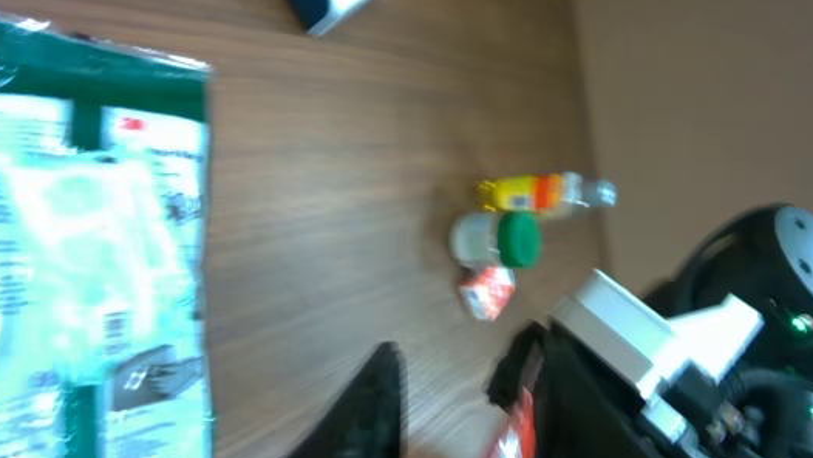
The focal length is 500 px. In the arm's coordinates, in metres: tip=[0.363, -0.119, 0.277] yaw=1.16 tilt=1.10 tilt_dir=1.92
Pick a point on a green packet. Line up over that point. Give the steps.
Green packet: pixel (79, 95)
Where the gripper would land: (26, 317)
Offset right in the image ≈ 0.005 m
Offset up in the image ≈ 0.122 m
Image right, in the arm's axes = (cos(yaw), sin(yaw)) = (cos(1.16), sin(1.16)) = (0.399, 0.917)
Image up, in the arm's axes = (-sin(yaw), cos(yaw)) = (-0.917, 0.399)
Move = offset right × image right + offset up × image up = 0.005 × (0.399, 0.917) + 0.122 × (-0.917, 0.399) = (-0.110, 0.053) m
Target = tip + move = (0.363, -0.119) + (-0.110, 0.053) = (0.253, -0.066) m
Distance to move = √((-0.110)² + 0.053²) = 0.122 m
Lined up before the move (within 0.02 m)? 0.122 ≥ 0.02, so no
